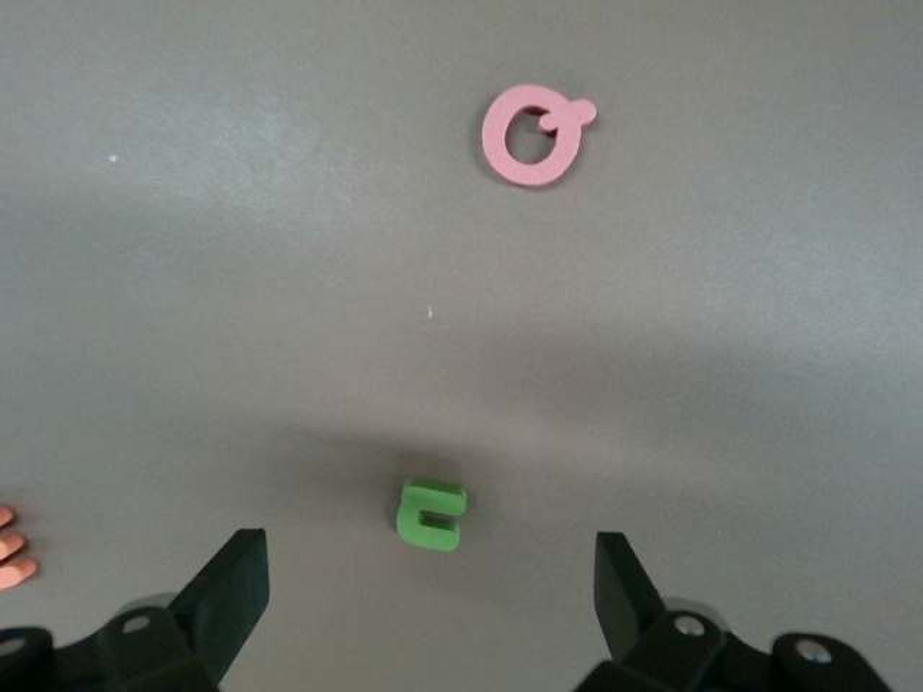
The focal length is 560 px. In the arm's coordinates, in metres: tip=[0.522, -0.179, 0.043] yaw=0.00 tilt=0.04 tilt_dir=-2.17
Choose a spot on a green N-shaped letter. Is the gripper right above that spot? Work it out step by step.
Green N-shaped letter: at (424, 498)
Spot straight below the gripper: (441, 506)
Offset right in the image ≈ -0.006 m
Offset up in the image ≈ 0.003 m
Image right, in the arm's axes = (cos(yaw), sin(yaw)) = (cos(0.00), sin(0.00)) = (1.000, 0.000)
Image up, in the arm's axes = (-sin(yaw), cos(yaw)) = (0.000, 1.000)
Move = offset right × image right + offset up × image up = -0.006 × (1.000, 0.000) + 0.003 × (0.000, 1.000) = (-0.006, 0.003) m
Goal = tip + move = (0.522, -0.179) + (-0.006, 0.003) = (0.516, -0.176) m
Length of the move = √((-0.006)² + 0.003²) = 0.007 m
Lined up (within 0.02 m)? 0.007 < 0.02, so yes
